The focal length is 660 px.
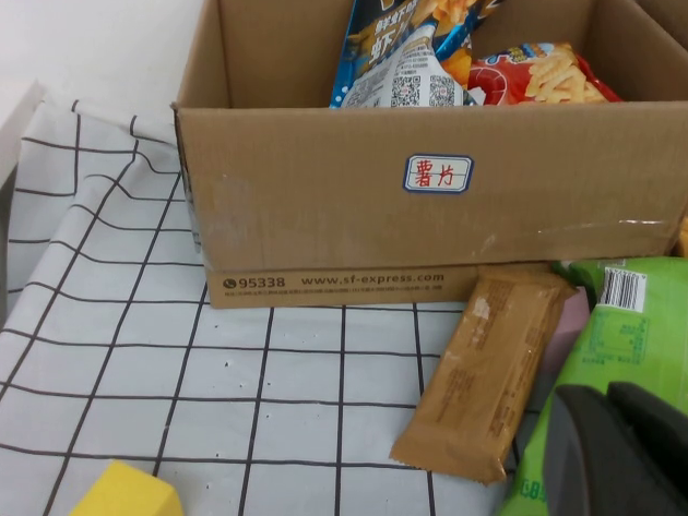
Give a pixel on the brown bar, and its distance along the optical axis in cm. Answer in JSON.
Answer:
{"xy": [488, 371], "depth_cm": 37.2}

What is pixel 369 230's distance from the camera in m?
0.41

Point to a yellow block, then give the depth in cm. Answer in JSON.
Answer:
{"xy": [122, 498], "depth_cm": 31.3}

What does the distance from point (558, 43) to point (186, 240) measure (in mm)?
325

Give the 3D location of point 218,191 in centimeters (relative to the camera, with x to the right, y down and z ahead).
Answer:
(-7.3, -3.9, 38.6)

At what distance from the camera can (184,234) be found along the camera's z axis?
0.53 m

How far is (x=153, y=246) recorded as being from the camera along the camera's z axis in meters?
0.51

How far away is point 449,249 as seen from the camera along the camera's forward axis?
0.43 meters

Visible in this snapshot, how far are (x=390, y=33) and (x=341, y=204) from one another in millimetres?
175

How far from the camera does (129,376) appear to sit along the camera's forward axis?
1.361 ft

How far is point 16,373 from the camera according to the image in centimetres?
41.4

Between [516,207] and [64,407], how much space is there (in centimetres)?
29.9

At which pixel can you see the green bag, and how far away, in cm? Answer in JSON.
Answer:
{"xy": [625, 334], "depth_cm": 33.7}

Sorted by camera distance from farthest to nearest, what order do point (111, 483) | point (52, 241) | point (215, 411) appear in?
point (52, 241) > point (215, 411) > point (111, 483)

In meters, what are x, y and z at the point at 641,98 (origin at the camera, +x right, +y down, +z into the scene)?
(0.206, -0.111, 0.463)

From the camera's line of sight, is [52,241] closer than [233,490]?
No

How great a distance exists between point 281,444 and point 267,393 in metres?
0.04

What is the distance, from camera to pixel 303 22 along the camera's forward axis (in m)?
0.53

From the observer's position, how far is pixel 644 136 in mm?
380
